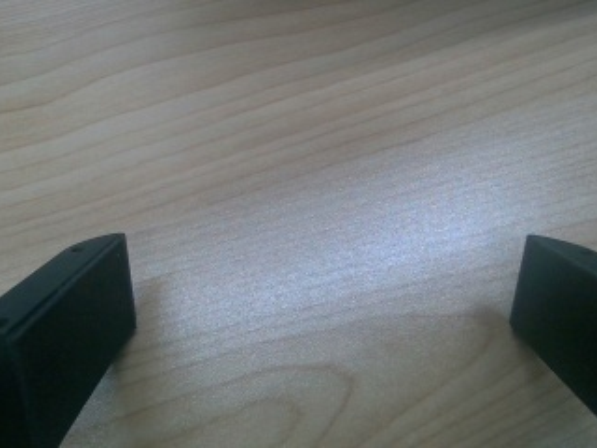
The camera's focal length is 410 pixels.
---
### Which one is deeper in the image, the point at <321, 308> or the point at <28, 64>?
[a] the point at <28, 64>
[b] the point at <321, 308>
a

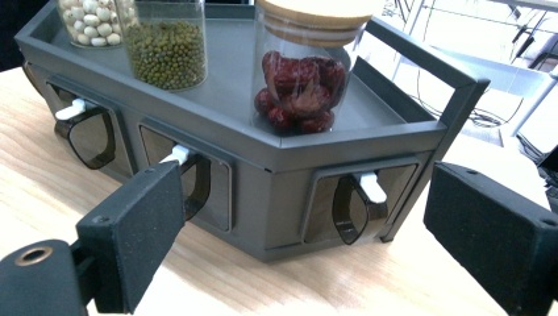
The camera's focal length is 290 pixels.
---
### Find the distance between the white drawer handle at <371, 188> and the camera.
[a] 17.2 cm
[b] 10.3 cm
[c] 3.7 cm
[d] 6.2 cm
a

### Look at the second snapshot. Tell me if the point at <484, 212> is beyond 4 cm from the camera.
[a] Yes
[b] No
a

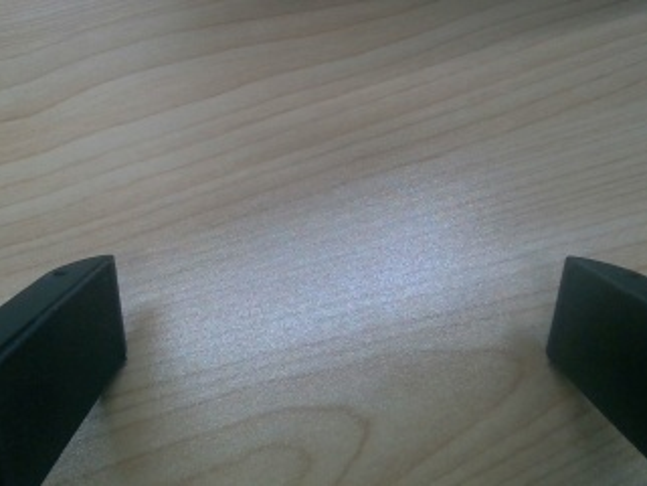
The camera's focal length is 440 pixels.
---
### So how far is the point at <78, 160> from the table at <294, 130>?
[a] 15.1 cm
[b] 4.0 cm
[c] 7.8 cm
c

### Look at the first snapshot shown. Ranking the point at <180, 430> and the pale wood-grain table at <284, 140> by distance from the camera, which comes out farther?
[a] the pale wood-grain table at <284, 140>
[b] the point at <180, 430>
a

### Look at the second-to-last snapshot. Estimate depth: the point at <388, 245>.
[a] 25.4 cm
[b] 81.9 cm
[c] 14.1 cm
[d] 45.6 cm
a

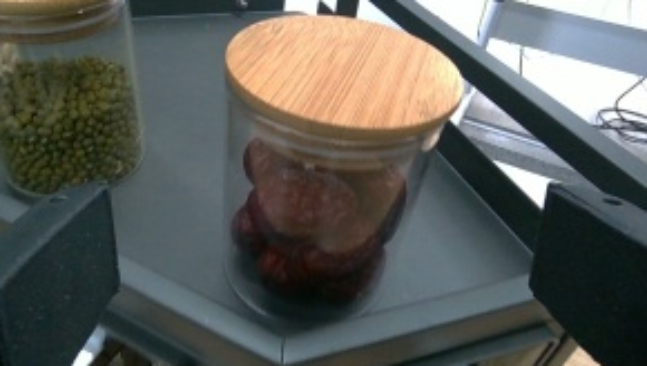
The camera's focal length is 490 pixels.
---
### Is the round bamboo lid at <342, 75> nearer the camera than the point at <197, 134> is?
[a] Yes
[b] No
a

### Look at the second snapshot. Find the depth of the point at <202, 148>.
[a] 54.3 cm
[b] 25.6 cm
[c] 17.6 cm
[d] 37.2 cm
c

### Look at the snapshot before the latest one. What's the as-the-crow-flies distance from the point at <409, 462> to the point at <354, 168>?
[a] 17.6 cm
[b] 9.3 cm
b

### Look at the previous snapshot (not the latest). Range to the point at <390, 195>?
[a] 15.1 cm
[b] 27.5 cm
a

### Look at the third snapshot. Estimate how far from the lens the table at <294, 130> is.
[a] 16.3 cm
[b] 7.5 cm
a

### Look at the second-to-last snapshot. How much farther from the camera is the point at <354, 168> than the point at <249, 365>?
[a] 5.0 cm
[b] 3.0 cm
b

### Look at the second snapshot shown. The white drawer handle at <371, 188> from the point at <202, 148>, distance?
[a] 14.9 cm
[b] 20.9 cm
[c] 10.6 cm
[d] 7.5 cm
c

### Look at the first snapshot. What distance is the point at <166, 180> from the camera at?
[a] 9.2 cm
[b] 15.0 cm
b

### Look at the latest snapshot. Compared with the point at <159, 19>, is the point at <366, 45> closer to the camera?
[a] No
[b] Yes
b

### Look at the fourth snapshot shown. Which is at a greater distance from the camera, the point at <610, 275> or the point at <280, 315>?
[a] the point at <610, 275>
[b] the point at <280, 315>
b

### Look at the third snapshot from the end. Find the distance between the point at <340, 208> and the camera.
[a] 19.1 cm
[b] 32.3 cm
a

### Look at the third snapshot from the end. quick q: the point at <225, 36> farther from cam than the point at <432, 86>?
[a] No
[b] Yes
a

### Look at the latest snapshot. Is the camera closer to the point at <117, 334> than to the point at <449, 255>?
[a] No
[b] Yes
b

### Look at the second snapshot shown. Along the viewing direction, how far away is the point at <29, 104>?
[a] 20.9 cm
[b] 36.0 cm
b

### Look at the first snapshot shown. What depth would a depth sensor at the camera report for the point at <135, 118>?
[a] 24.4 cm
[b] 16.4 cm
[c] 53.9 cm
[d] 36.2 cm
b

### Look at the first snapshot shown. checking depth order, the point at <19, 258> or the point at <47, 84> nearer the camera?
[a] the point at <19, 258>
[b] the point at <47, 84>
a

